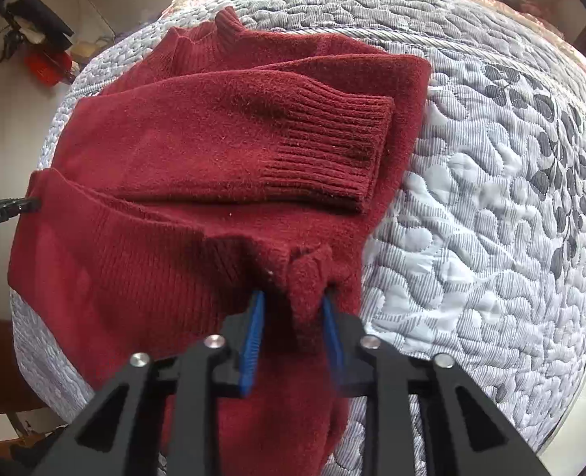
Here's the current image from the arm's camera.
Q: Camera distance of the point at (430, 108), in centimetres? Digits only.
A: 13.7
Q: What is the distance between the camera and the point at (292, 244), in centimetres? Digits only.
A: 12.5
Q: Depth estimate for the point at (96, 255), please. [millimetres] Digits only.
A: 157
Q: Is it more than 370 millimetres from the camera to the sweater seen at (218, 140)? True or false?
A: false
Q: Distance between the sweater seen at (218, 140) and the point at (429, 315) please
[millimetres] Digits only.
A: 178
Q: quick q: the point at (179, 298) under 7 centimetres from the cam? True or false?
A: false
